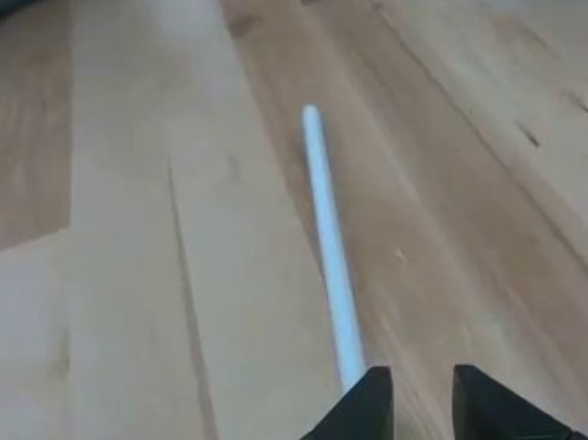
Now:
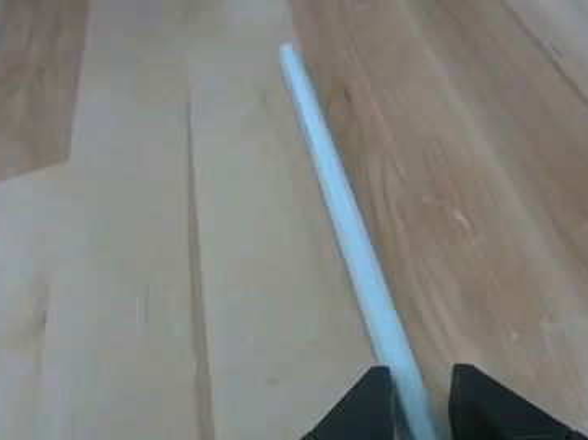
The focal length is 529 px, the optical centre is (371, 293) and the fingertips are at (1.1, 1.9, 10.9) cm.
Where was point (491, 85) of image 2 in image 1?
[417, 141]
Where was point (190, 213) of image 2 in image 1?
[181, 265]
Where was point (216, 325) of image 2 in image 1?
[211, 354]
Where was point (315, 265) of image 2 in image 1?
[288, 300]
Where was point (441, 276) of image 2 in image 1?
[383, 299]
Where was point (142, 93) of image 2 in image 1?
[128, 163]
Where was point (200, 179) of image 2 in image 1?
[187, 235]
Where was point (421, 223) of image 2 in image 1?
[366, 259]
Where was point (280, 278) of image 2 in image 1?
[260, 312]
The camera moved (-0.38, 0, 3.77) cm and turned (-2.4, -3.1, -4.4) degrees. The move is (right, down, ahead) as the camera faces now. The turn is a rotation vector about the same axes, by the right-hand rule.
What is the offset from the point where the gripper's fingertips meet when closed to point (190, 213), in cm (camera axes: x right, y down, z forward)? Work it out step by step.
In image 1: (181, 265)
Lens distortion: small
Corrected for the turn = (181, 265) rotated by (2.4, 3.1, 4.4) degrees = (216, 230)
Disparity in x = 216 - 190 = 26 px
Pixels from centre = 216 - 371 = -155 px
Depth = (focal length × move right - pixels from centre × move ahead) / disparity = (529 × (-0.38) - (-155) × 3.77) / 26 = (-201.02 - (-584.35)) / 26 = 383.33 / 26 = 14.7 cm
Right of the camera = (x - centre x) × depth / focal length = (190 - 371) × 14.7 / 529 = -5.0 cm
Down from the camera = (y - centre y) × depth / focal length = (213 - 293) × 14.7 / 529 = -2.2 cm
From the fingertips = (right, down, depth) - fingertips = (-5.0, -2.2, 14.7) - (1.1, 1.9, 10.9) = (-6.1, -4.1, 3.8) cm
Between the fingers? no
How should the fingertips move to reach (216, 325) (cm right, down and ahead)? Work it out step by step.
In image 1: (211, 354)
Lens distortion: small
Corrected for the turn = (211, 354) rotated by (2.4, 3.1, 4.4) degrees = (239, 320)
Disparity in x = 239 - 216 = 23 px
Pixels from centre = 239 - 371 = -132 px
Depth = (focal length × move right - pixels from centre × move ahead) / disparity = (529 × (-0.38) - (-132) × 3.77) / 23 = (-201.02 - (-497.64)) / 23 = 296.62 / 23 = 12.9 cm
Right of the camera = (x - centre x) × depth / focal length = (216 - 371) × 12.9 / 529 = -3.8 cm
Down from the camera = (y - centre y) × depth / focal length = (325 - 293) × 12.9 / 529 = 0.8 cm
From the fingertips = (right, down, depth) - fingertips = (-3.8, 0.8, 12.9) - (1.1, 1.9, 10.9) = (-4.9, -1.1, 2.0) cm
Between the fingers? no
